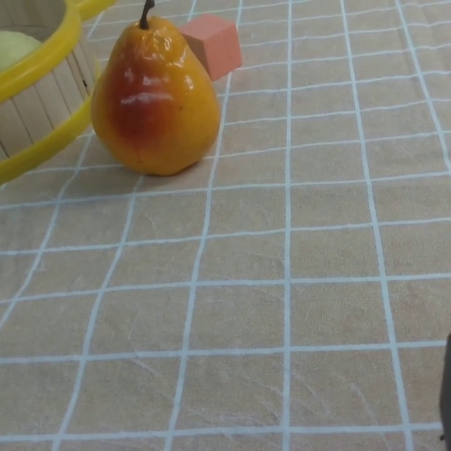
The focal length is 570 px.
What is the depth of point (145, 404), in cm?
24.7
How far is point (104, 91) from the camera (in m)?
0.33
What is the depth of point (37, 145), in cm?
38.8
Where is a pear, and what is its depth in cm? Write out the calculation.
Position in the image: (155, 98)
Edge pixels: (111, 52), (200, 158)
Size in pixels = sqrt((200 - 111)**2 + (158 - 52)**2) = 138 px
True size ~ 8.0 cm
Depth = focal length * true size / size in pixels = 570 * 8.0 / 138 = 33.0 cm
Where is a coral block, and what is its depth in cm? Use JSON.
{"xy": [210, 32], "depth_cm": 43.0}
